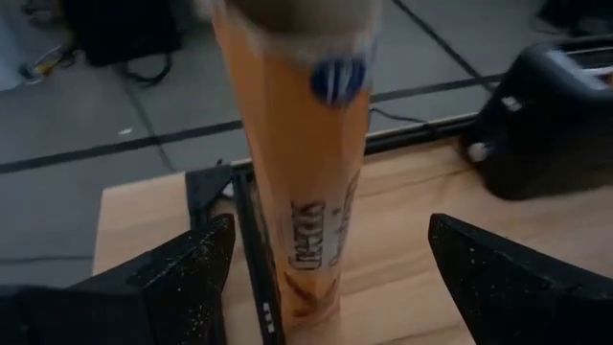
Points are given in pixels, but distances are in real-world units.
straight-line distance pixel x=118, y=67 to pixel x=114, y=242 ... 209.0 centimeters
pixel x=568, y=202 depth value ... 41.0 centimeters
pixel x=281, y=318 depth ... 29.6 centimeters
